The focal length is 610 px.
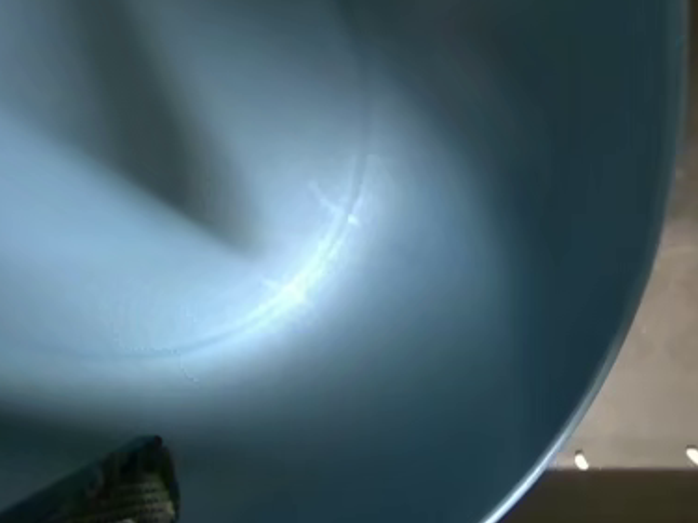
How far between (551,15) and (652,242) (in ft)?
0.12

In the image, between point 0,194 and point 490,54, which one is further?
point 0,194

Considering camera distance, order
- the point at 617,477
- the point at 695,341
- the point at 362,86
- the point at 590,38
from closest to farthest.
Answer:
the point at 590,38 → the point at 362,86 → the point at 695,341 → the point at 617,477

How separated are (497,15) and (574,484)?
125 millimetres

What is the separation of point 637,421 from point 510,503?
2.78 inches

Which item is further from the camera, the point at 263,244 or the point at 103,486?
the point at 263,244

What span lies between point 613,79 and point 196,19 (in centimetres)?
7.7

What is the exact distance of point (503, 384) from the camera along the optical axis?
3.97 inches

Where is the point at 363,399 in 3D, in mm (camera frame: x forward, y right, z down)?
(125, 4, 28)

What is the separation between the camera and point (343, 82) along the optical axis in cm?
11.6

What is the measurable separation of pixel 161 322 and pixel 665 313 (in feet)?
0.38

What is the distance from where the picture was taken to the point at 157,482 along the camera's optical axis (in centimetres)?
9.8

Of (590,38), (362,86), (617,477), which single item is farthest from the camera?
(617,477)

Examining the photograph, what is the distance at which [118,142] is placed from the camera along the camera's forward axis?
127 millimetres

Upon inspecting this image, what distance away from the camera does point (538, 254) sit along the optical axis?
9.6 cm

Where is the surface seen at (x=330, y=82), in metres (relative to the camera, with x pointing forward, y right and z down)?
(0.116, -0.003, -0.034)

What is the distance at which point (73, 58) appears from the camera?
0.397ft

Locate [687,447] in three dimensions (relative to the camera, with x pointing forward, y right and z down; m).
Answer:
(0.150, 0.090, 0.050)

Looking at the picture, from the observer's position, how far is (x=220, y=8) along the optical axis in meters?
0.11

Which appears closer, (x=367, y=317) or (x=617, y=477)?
(x=367, y=317)

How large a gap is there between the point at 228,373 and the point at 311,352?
23mm

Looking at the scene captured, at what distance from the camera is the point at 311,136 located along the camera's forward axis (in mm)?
122

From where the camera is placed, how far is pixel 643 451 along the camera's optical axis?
0.15 meters
